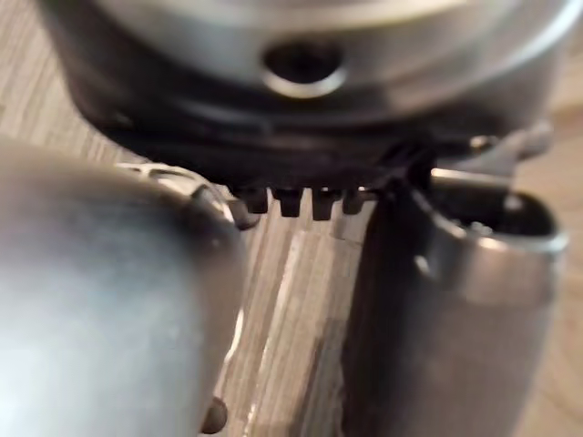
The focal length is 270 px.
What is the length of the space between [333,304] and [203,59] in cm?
63.3

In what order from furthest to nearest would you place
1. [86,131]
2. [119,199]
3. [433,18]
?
[86,131]
[119,199]
[433,18]

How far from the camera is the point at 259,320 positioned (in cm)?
61.6

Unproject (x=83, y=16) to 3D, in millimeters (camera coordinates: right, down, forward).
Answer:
(-34, -33, 41)

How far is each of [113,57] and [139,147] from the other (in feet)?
0.064

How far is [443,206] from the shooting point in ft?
0.169

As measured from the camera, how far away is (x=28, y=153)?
2.41 inches

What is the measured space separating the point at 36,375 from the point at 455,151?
76 mm

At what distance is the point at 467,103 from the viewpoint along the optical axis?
44 mm

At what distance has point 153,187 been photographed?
8.0 centimetres

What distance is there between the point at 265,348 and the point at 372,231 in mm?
629

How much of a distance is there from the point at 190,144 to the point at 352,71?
3.5cm

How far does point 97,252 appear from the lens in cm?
5.0

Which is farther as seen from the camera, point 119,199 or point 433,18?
point 119,199

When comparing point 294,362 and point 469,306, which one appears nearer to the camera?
point 469,306

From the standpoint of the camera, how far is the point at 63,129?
527 millimetres

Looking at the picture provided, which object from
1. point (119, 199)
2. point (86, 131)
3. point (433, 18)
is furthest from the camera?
point (86, 131)

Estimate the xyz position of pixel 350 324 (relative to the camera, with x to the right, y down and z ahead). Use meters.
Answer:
(0.012, 0.024, 0.070)

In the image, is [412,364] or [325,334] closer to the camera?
[412,364]

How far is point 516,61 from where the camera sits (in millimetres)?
40

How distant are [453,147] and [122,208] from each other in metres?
0.070

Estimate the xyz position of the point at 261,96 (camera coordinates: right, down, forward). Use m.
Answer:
(-0.007, -0.023, 0.046)

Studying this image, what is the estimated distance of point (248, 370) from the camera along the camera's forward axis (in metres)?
0.623
